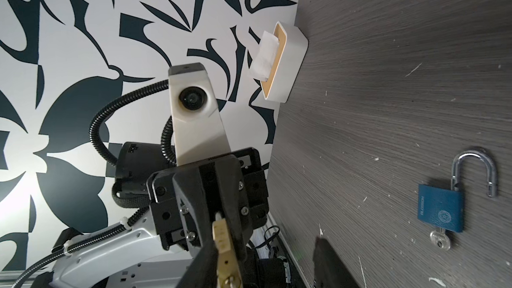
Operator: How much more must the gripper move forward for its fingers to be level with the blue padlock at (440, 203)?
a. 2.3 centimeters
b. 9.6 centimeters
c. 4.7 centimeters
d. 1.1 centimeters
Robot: b
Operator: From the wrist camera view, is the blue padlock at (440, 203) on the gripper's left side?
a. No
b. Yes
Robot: a
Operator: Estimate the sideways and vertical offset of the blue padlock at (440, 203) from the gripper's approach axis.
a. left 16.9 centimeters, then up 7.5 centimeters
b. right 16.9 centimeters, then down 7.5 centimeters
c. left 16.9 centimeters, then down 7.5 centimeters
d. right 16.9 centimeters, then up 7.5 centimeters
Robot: b
